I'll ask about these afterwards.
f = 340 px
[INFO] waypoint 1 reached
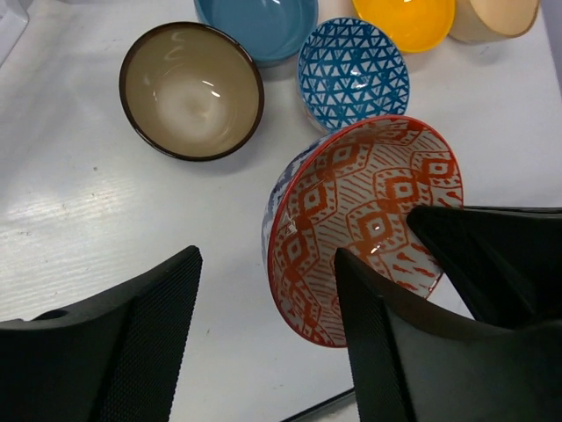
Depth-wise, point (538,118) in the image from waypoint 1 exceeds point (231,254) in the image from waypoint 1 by 5.2in.
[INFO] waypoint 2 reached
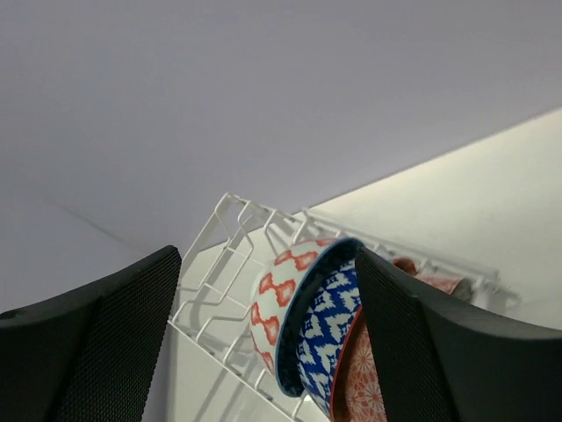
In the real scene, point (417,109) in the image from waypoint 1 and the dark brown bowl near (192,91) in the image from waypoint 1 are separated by 10.3in, point to point.
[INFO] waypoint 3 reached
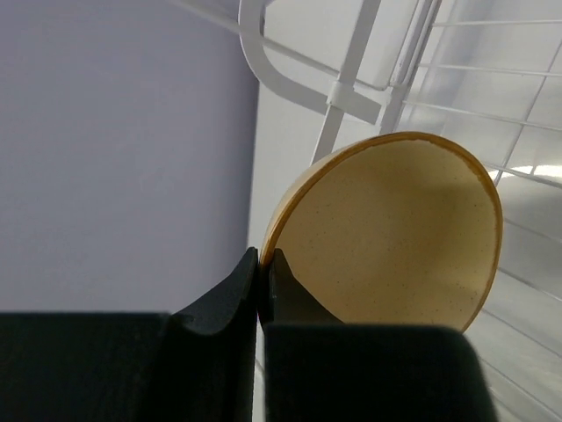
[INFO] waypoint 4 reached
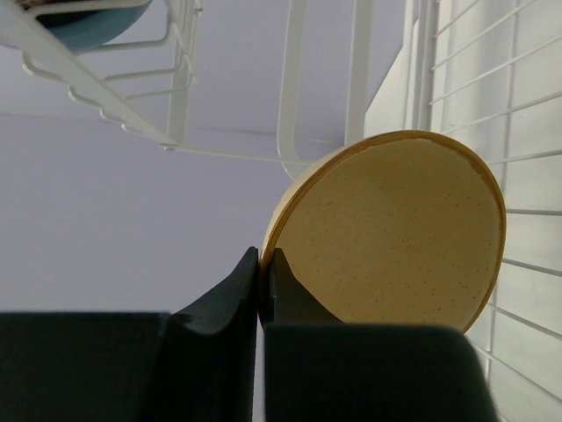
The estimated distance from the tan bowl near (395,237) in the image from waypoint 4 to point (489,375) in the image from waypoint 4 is 6.4in.
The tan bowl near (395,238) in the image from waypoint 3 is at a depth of 6.3in.
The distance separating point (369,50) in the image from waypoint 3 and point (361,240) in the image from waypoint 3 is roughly 10.1in.
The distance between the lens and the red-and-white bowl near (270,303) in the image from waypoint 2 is 8.2in.
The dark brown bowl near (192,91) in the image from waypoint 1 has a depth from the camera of 12.5in.
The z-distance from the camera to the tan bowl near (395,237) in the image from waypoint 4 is 6.2in.
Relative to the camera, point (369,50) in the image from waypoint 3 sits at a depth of 13.3in.
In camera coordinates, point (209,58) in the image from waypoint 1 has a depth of 11.8in.
